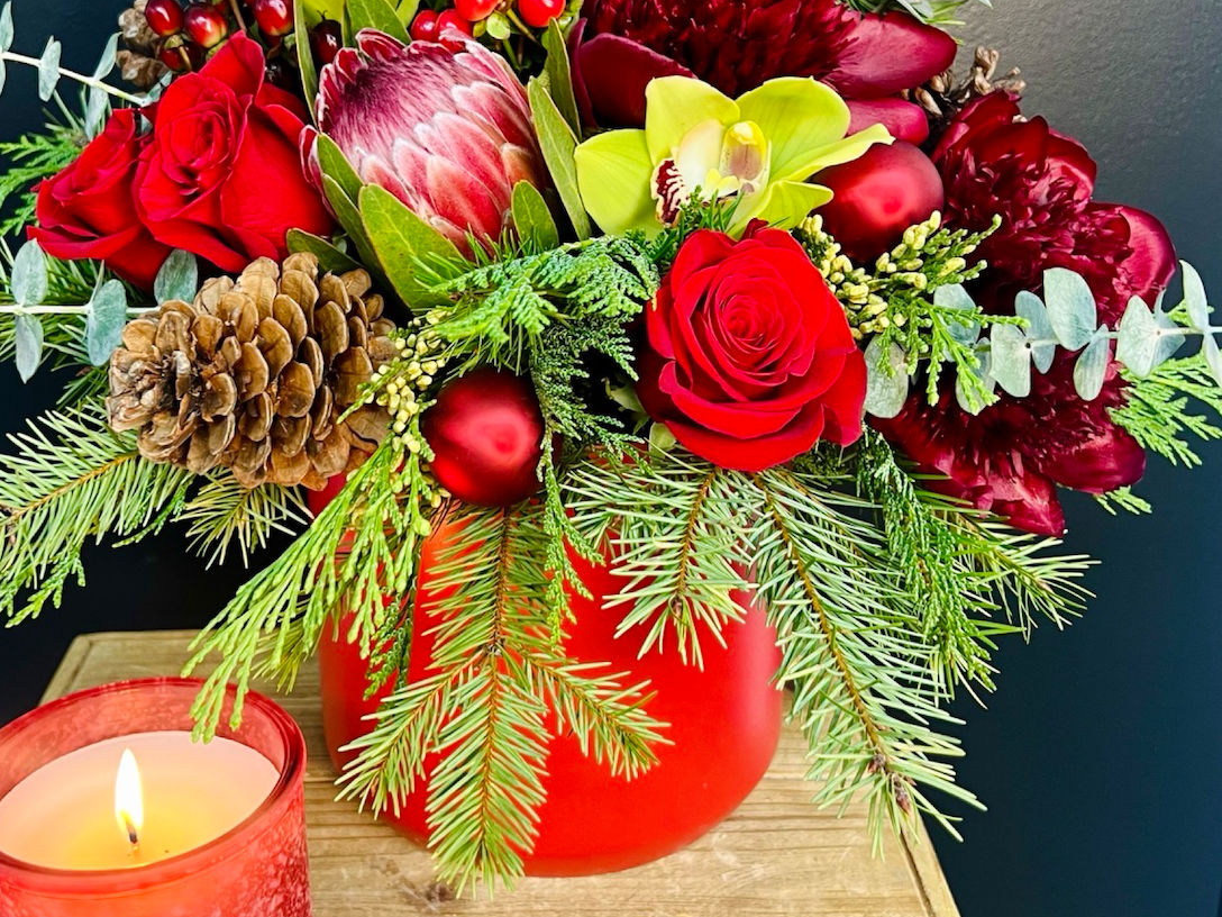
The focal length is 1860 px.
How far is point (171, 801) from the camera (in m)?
0.587
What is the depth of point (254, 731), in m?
0.582
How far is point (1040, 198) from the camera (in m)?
0.545
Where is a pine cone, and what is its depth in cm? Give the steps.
Location: (256, 375)
Edge pixels: (109, 401), (391, 350)
Span in the image = sqrt((391 - 109)**2 + (401 - 350)**2) = 287 px
Real span ~ 8.2 cm
Depth = focal length * real span / span in the image = 1860 * 8.2 / 287 = 53.1 cm
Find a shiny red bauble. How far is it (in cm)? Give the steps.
Location: (486, 438)
Edge pixels: (479, 371), (493, 505)
Span in the image = sqrt((493 - 479)**2 + (505 - 371)**2) = 135 px
Real span ~ 3.9 cm
Depth = focal length * real span / span in the image = 1860 * 3.9 / 135 = 53.7 cm
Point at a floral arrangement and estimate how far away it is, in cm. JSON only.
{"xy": [574, 277], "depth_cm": 51.7}
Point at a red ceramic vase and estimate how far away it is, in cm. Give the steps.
Location: (583, 786)
Edge pixels: (324, 704), (776, 746)
Span in the image = sqrt((776 - 324)**2 + (746 - 704)**2) = 454 px
Real span ~ 15.3 cm
Depth = focal length * real span / span in the image = 1860 * 15.3 / 454 = 62.7 cm
